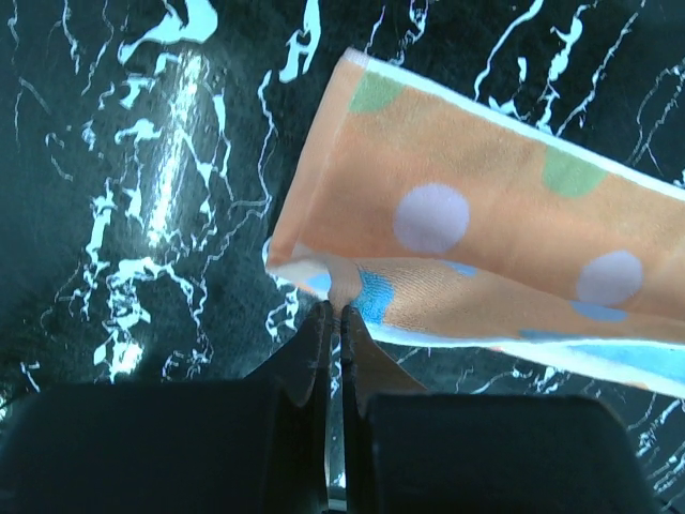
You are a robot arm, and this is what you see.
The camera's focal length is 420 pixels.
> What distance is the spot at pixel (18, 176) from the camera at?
The spot at pixel (18, 176) sits about 207 millimetres away.
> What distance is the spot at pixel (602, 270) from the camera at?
The spot at pixel (602, 270) sits about 270 millimetres away.
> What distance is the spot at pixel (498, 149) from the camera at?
The spot at pixel (498, 149) sits about 227 millimetres away.
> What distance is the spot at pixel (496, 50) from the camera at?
The spot at pixel (496, 50) sits about 207 millimetres away.
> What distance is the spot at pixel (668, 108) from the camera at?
The spot at pixel (668, 108) sits about 231 millimetres away.
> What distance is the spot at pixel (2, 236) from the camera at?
The spot at pixel (2, 236) sits about 219 millimetres away.
